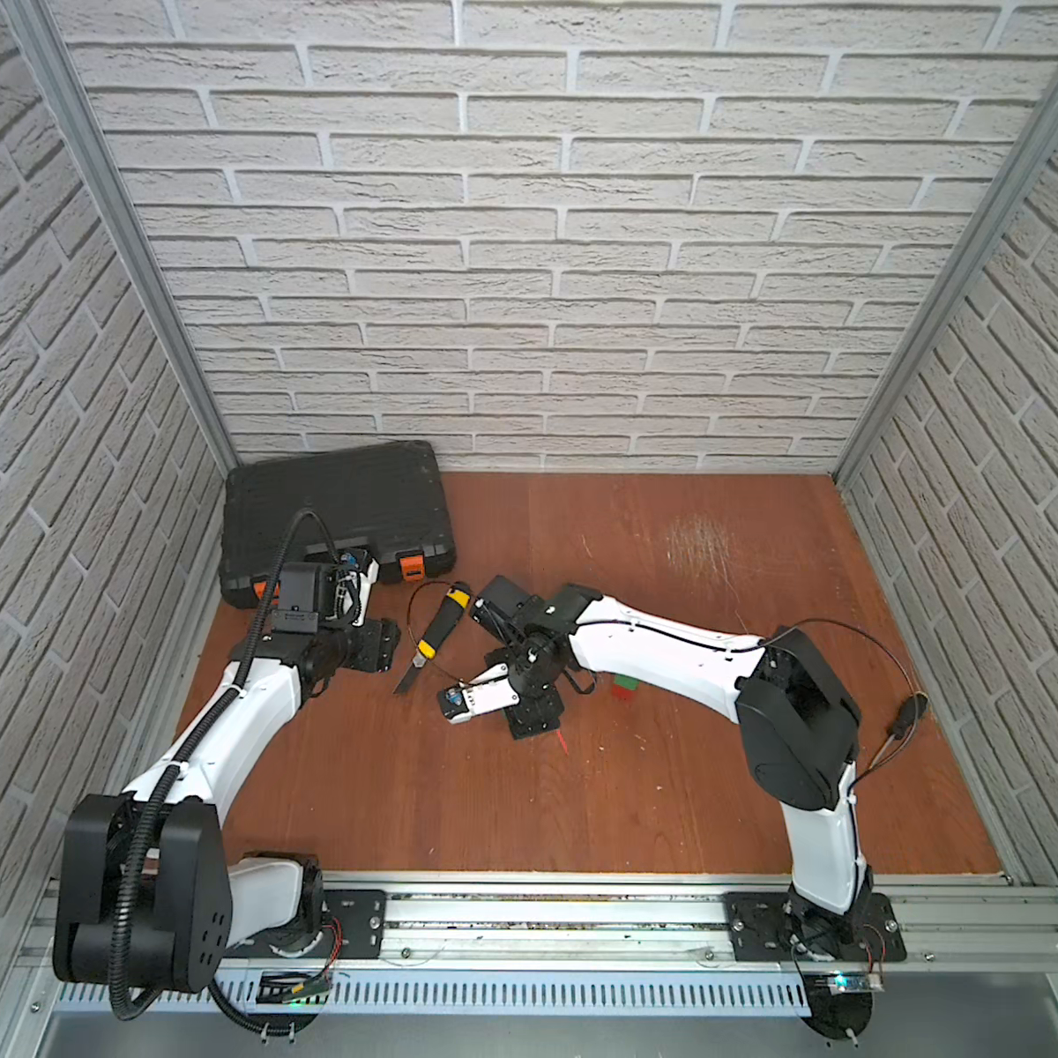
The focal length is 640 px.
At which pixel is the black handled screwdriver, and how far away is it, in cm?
(916, 703), 91.0 cm
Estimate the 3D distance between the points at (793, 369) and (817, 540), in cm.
30.4
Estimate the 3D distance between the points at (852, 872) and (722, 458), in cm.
79.8
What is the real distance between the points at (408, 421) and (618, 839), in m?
0.78
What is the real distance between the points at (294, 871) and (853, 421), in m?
1.15
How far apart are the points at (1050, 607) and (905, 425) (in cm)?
41.3
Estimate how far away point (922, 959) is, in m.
0.74
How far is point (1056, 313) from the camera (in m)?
0.79
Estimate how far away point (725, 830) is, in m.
0.83
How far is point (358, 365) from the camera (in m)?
1.10
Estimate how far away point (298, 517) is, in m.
0.67
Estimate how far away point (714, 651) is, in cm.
54.6
